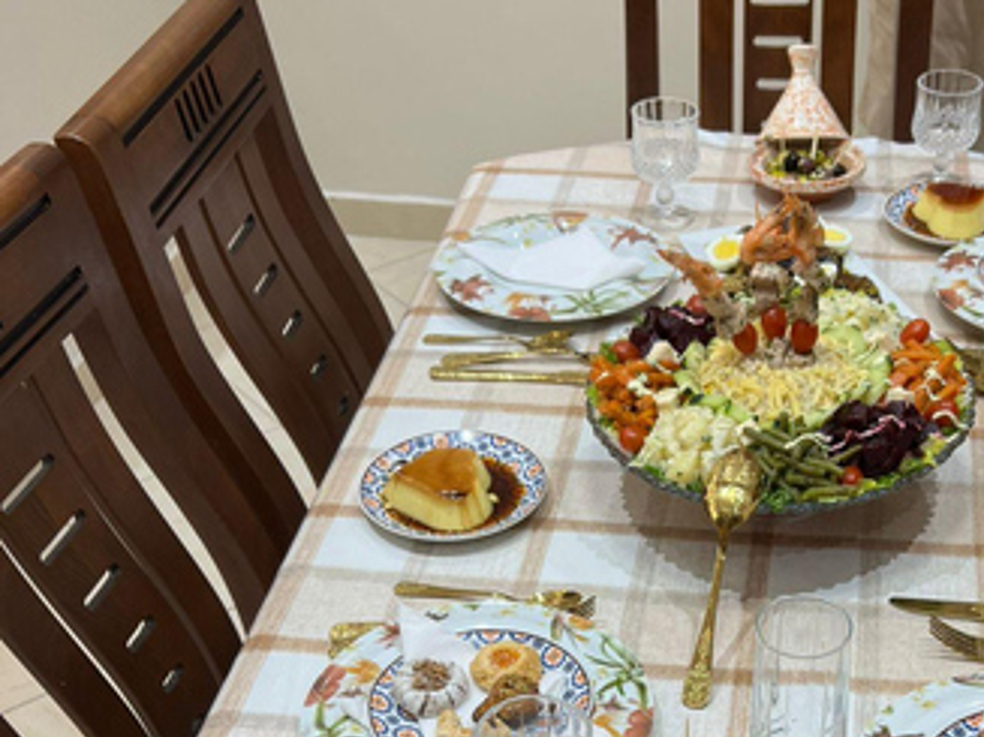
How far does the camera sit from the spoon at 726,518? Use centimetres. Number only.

185.1

